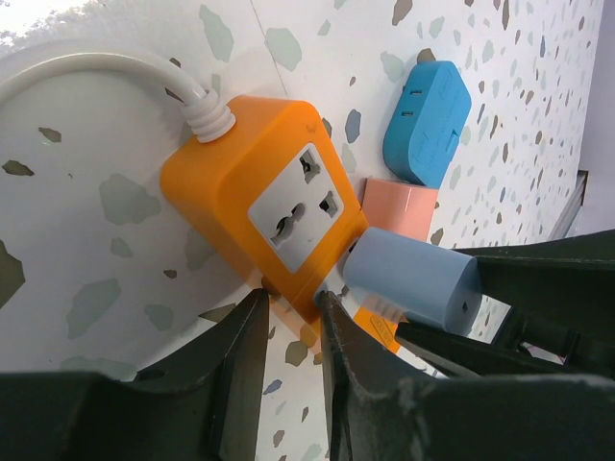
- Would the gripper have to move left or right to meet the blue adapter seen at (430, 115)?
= right
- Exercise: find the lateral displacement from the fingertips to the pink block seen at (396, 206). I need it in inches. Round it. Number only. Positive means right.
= 2
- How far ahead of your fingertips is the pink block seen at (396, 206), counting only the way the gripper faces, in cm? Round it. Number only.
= 5
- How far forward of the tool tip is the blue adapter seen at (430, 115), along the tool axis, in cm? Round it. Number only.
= 10
